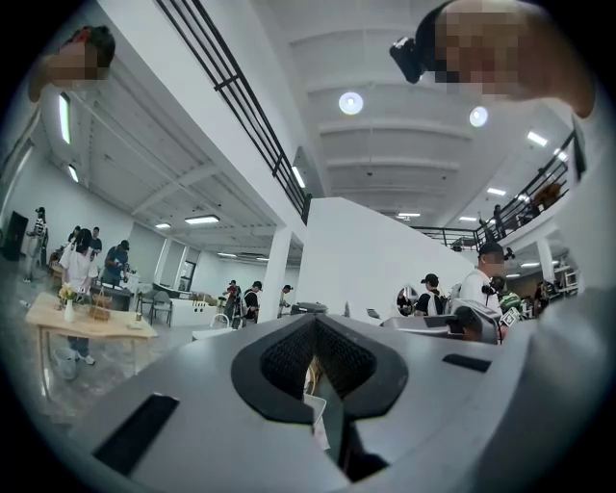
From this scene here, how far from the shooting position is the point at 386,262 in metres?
2.701

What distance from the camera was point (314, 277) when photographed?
293.5cm

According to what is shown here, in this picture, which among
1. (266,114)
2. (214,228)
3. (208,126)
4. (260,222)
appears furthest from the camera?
(214,228)

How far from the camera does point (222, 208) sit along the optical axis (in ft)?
8.443

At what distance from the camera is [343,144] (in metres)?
4.340

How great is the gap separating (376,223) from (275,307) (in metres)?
2.641

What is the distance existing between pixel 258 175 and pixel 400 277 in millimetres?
2978

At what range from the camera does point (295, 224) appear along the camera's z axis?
9.140ft

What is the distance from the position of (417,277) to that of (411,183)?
15.581ft

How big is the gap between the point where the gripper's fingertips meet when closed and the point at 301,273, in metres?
2.982

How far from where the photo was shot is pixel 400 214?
667.9 cm

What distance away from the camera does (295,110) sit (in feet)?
8.238

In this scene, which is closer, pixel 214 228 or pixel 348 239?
pixel 348 239

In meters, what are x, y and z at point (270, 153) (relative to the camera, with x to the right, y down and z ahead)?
(-0.633, -1.474, 2.082)

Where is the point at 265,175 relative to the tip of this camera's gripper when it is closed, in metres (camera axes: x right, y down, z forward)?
(-0.603, -0.967, 1.664)

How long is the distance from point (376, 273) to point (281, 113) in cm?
391.7

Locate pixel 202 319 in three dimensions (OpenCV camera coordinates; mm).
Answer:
(-3027, 2110, 3274)

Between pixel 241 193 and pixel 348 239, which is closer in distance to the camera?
pixel 241 193

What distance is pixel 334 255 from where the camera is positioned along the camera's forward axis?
300.5cm

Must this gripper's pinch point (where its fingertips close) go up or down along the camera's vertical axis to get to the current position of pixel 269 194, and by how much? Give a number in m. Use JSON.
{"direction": "up", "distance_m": 0.750}

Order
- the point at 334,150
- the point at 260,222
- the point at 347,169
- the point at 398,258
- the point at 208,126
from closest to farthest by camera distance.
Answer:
the point at 208,126, the point at 398,258, the point at 260,222, the point at 334,150, the point at 347,169

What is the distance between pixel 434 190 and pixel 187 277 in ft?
35.754

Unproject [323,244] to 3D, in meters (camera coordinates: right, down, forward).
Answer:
(0.303, -0.010, 3.161)

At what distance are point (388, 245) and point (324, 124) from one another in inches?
158.82

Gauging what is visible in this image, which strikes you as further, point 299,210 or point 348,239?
point 299,210

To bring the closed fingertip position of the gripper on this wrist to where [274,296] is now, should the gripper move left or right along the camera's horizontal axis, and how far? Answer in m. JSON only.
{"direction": "left", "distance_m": 0.546}

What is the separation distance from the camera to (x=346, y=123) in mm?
3616
